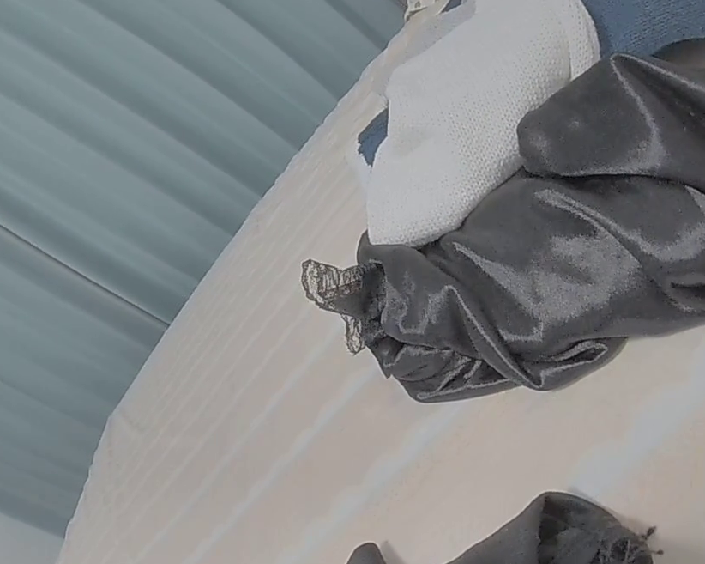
**Question:** Find the distance between point (12, 257) and the camera. I need it in meters. Roughly is fine. Use a full sentence.
**Answer:** From where the picture was taken, point (12, 257) is about 1.3 m away.

**Question:** depth check: point (248, 300) vs point (260, 135), which is farther
Use a full sentence.
**Answer:** In this photo, of point (248, 300) and point (260, 135), the more distant one is point (260, 135).

**Question:** What distance separates point (27, 211) from the camera, in meters? Roughly is fine. Use a full sentence.
**Answer:** The camera's distance to point (27, 211) comes out to 1.3 m.

**Question:** I'd like to know the distance between point (260, 135) and point (635, 137). I need it in meters. Roughly is fine. Use a full sentence.
**Answer:** The estimated distance from point (635, 137) to point (260, 135) is 1.4 m.

**Question:** Which one is more in the foreground, point (590, 439) or point (89, 232)? Use a full sentence.
**Answer:** Point (590, 439) and point (89, 232) differ in depth, and the closer of them is point (590, 439).

**Question:** I'd like to know the distance between point (27, 211) and point (89, 232). I need it in meters. Roughly is fine. Use a full sentence.
**Answer:** The 3D distance between point (27, 211) and point (89, 232) comes to 0.2 m.

